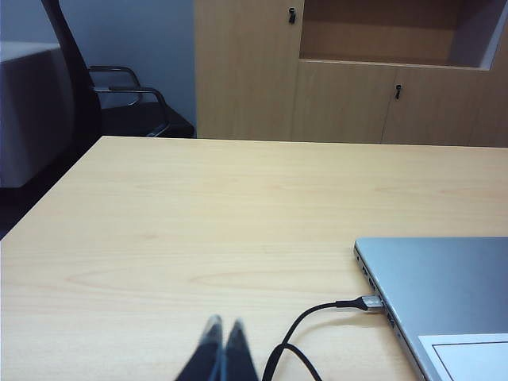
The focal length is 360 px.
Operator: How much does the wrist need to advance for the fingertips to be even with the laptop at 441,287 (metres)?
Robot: ~0.181 m
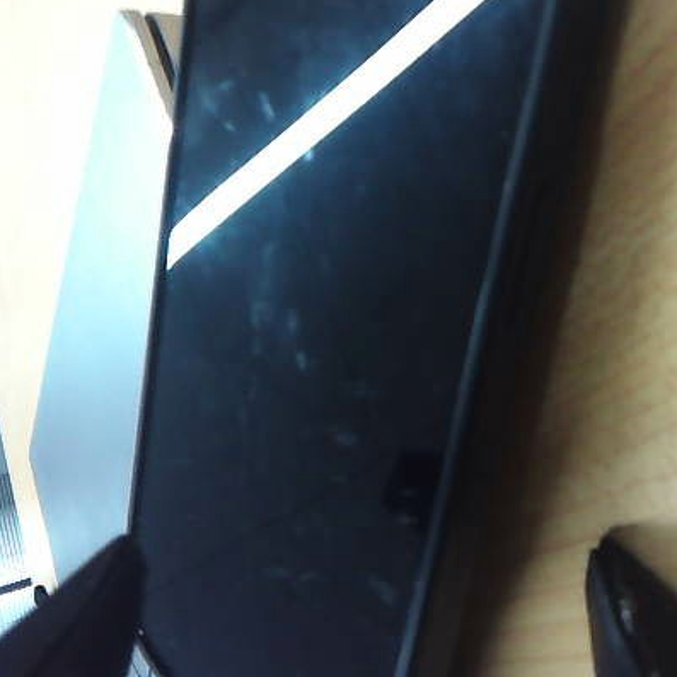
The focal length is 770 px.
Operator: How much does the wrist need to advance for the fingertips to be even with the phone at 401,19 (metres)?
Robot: ~0.035 m
